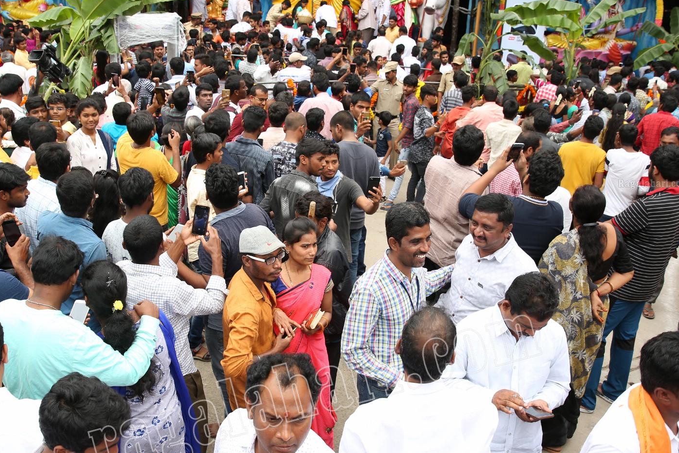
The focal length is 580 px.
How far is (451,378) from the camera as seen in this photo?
2350mm

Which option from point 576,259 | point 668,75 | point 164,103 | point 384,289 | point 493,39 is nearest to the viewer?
point 384,289

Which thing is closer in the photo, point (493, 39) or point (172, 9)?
point (493, 39)

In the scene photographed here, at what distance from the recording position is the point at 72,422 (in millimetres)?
1540

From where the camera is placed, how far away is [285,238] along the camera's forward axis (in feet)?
9.08

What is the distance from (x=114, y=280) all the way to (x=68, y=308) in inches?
41.6

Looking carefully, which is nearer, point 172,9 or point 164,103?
point 164,103

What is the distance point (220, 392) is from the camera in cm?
384

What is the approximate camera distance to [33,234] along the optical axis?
3425 millimetres

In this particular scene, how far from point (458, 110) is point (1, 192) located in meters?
4.81

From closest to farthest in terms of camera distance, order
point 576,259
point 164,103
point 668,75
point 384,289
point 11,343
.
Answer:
point 11,343 → point 384,289 → point 576,259 → point 164,103 → point 668,75

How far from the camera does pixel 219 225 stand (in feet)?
10.8

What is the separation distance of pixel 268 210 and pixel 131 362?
208 centimetres

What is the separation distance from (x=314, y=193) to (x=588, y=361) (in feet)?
6.06

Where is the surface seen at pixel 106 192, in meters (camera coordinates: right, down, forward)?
(-1.47, -0.21, 3.56)

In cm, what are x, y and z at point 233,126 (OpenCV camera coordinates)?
(-102, -95, 550)

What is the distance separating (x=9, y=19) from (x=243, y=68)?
481 inches

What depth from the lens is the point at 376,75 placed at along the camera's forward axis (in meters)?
8.74

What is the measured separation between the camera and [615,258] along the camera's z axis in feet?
11.4

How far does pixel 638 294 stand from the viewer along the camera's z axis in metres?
3.93

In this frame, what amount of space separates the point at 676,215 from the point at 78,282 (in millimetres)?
3664

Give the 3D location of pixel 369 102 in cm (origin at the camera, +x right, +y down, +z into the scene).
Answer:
(29, -125, 588)

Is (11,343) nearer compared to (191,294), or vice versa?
(11,343)
